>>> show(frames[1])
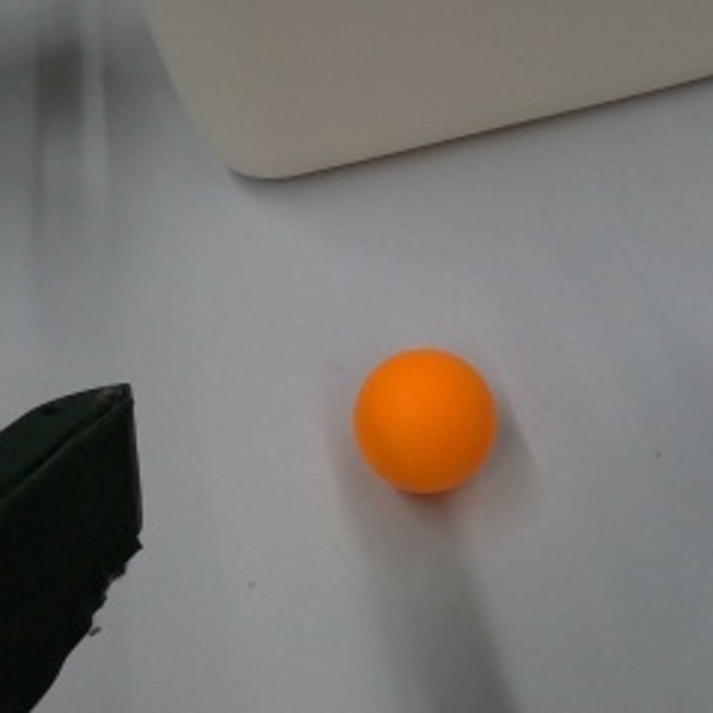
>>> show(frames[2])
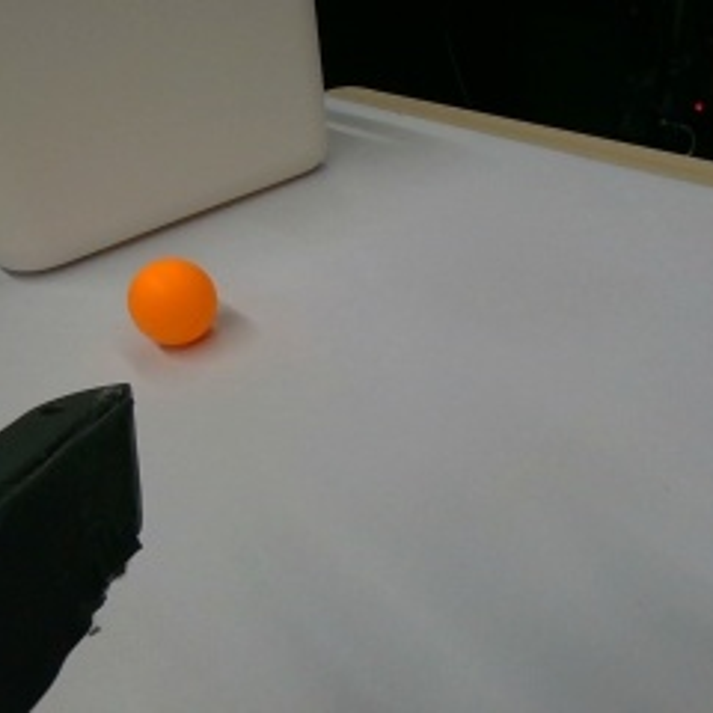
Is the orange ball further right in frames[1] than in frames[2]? yes
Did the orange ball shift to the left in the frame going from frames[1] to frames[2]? yes
